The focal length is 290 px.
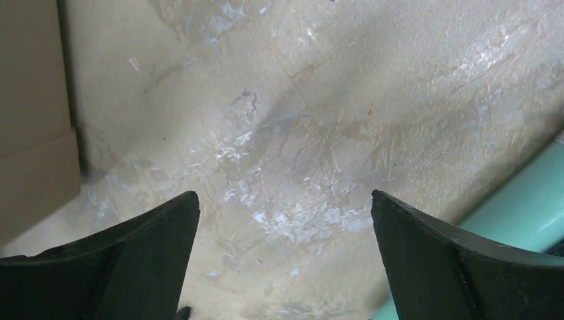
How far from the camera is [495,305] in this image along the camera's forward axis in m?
0.07

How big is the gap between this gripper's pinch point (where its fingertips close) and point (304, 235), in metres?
0.07

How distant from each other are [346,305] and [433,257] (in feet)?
0.53

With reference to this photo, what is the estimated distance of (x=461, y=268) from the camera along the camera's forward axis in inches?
3.03

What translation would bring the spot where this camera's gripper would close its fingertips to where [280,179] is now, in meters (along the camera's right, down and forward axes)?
(-0.003, -0.016, 0.046)

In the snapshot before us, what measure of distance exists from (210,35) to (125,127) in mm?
90

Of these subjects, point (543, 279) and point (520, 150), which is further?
point (520, 150)

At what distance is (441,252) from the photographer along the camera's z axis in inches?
3.41

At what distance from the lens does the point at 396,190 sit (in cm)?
18.2

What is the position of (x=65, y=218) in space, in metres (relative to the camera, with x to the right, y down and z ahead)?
(-0.191, 0.046, 0.245)

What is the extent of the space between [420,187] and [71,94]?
23.9 centimetres

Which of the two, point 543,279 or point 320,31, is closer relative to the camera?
point 543,279

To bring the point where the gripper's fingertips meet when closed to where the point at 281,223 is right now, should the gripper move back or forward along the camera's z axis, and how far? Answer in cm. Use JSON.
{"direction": "forward", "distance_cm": 6.0}

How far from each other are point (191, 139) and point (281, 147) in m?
0.06

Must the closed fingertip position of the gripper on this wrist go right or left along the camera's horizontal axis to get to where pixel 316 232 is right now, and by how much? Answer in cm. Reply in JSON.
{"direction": "right", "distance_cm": 2.2}

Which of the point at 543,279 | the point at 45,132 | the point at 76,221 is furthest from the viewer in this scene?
the point at 76,221

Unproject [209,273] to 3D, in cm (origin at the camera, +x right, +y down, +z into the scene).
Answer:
(-6.6, 9.1, 24.1)

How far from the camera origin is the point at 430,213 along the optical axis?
0.18 meters

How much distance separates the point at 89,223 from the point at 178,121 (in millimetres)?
135

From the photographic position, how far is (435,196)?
179 millimetres

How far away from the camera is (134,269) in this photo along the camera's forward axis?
84 mm

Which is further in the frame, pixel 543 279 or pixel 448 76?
pixel 448 76

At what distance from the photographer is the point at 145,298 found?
0.299 feet

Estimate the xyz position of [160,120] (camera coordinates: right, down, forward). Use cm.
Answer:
(-8.5, -2.9, 19.2)

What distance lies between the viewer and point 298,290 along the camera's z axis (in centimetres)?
23.1

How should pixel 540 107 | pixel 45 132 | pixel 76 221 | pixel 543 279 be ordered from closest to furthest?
1. pixel 543 279
2. pixel 540 107
3. pixel 45 132
4. pixel 76 221

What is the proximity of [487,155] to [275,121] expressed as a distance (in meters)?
0.12
